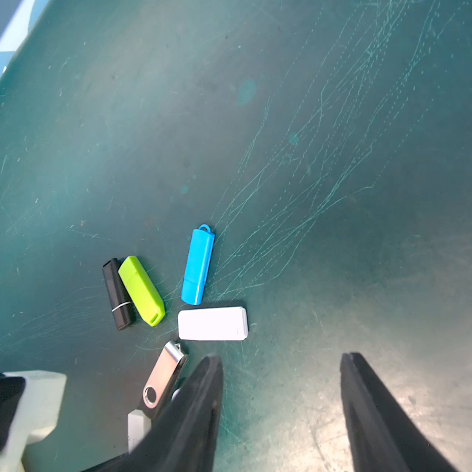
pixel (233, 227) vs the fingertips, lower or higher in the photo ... higher
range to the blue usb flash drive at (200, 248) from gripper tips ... 12.3 centimeters
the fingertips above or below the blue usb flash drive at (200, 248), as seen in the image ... below
